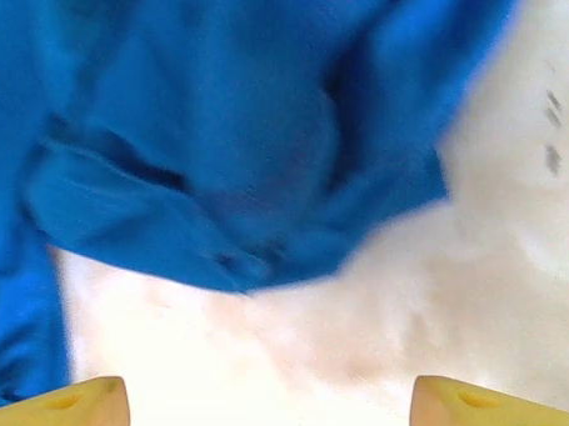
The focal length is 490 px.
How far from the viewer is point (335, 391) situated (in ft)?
0.571

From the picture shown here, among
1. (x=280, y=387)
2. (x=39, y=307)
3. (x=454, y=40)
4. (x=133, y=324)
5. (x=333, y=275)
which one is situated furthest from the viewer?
(x=39, y=307)

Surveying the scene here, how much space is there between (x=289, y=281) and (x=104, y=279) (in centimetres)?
12.3

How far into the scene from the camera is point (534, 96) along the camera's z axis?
0.454 ft

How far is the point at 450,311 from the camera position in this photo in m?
0.151

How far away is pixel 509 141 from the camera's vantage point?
142 mm

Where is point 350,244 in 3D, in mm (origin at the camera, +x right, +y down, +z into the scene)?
(21, 10, 155)

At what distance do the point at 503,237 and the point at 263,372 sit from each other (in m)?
0.103

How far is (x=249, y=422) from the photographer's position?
0.642 ft

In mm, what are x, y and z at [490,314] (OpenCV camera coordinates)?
(60, 30, 145)

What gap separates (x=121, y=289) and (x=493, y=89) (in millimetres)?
187

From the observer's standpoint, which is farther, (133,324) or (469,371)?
(133,324)

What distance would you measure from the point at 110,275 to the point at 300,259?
0.126 m

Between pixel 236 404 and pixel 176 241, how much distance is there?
7.1 cm

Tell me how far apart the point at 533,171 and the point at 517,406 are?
0.081 metres

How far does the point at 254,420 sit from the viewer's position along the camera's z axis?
19.4cm

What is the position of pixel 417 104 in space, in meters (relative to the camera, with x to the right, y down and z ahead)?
(0.035, -0.029, 0.130)

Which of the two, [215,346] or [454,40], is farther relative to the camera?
[215,346]

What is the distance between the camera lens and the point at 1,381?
26.4 cm

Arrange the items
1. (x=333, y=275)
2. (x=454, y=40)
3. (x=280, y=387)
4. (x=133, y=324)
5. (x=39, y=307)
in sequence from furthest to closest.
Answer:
(x=39, y=307)
(x=133, y=324)
(x=280, y=387)
(x=333, y=275)
(x=454, y=40)

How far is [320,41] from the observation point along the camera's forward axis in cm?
13.3

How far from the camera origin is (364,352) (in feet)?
0.550

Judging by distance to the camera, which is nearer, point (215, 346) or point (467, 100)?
point (467, 100)
